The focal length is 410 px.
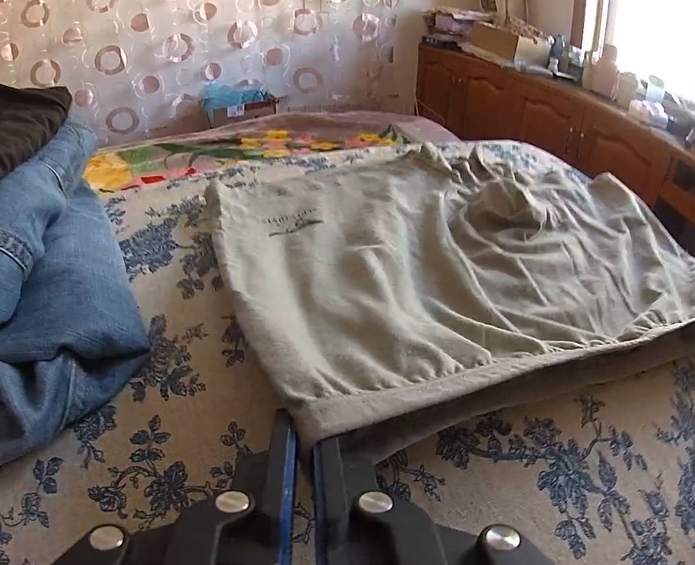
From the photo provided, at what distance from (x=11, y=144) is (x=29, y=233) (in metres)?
0.06

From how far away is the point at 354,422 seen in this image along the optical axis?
0.12 meters

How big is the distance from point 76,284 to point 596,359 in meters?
0.28

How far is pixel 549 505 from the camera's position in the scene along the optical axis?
136mm

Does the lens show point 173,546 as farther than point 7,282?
No

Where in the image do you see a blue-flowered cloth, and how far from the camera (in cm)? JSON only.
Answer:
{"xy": [610, 472], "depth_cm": 14.6}

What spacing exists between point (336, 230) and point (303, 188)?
0.07 m

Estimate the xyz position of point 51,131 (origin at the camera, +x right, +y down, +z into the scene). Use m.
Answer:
(-0.186, -0.103, 0.199)

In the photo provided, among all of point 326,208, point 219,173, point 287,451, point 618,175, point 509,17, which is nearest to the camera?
point 287,451

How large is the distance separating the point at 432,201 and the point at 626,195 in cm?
23.3

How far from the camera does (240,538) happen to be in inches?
2.55

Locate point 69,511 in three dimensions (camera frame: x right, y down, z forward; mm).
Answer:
(-111, 91, 117)

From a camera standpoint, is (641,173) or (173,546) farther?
(641,173)

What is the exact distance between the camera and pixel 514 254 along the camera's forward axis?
258mm

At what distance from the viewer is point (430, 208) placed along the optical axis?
11.86 inches

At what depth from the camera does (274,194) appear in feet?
1.05

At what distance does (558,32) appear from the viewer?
1.54m

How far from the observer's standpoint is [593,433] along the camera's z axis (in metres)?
0.16
